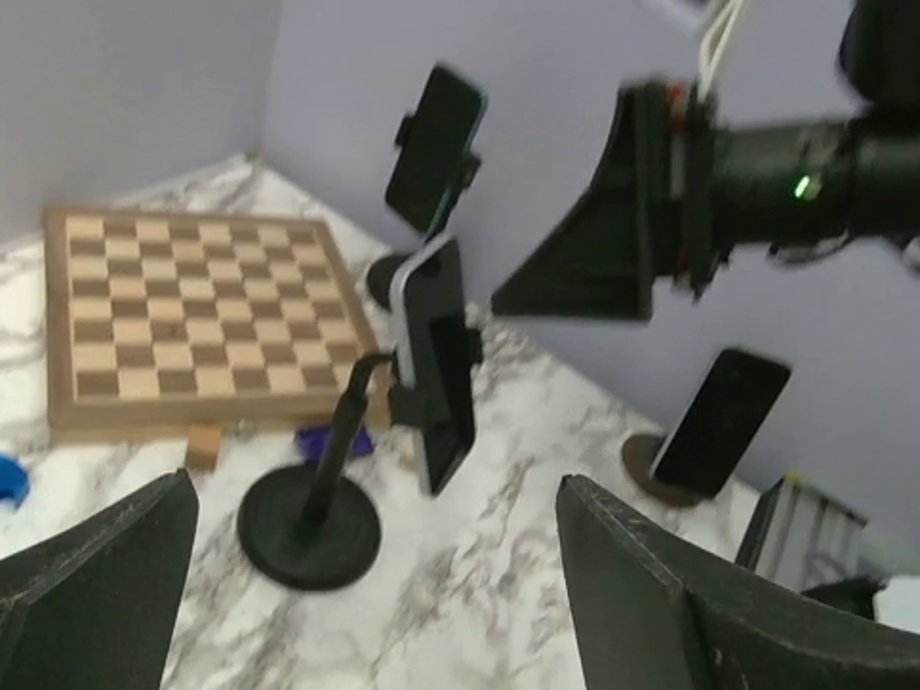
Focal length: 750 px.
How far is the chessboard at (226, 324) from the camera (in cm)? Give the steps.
True span ≈ 28.6 cm
Edge pixels: (46, 324), (368, 324)
Apparent span = 368 - 46 = 322 px
Depth = focal length * true span / apparent span = 750 * 28.6 / 322 = 66.6 cm
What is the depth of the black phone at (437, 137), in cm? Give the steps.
True span ≈ 14.4 cm
Edge pixels: (412, 227), (456, 73)
Apparent span = sqrt((456 - 412)^2 + (227 - 73)^2) = 160 px
Depth = focal length * true span / apparent span = 750 * 14.4 / 160 = 67.5 cm
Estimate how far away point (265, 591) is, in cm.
53.6
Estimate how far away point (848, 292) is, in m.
0.678
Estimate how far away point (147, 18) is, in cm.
69.7
